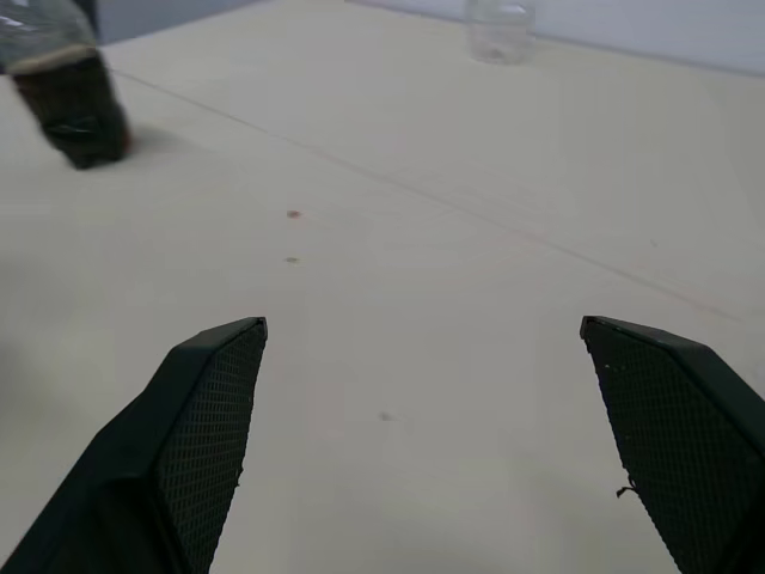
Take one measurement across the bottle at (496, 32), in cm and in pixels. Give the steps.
Physical size ≈ 6.9 cm
Opposite edges: (467, 32), (532, 32)
Size in pixels = 532 − 467 = 65 px
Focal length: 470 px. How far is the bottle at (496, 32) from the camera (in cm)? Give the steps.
Distance = focal length × physical size / size in pixels = 470 × 6.9 / 65 = 49.9 cm
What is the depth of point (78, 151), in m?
0.363
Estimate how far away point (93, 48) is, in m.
0.341
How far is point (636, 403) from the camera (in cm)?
8.2
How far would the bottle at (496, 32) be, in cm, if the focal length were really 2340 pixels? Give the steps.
Distance = focal length × physical size / size in pixels = 2340 × 6.9 / 65 = 248.4 cm
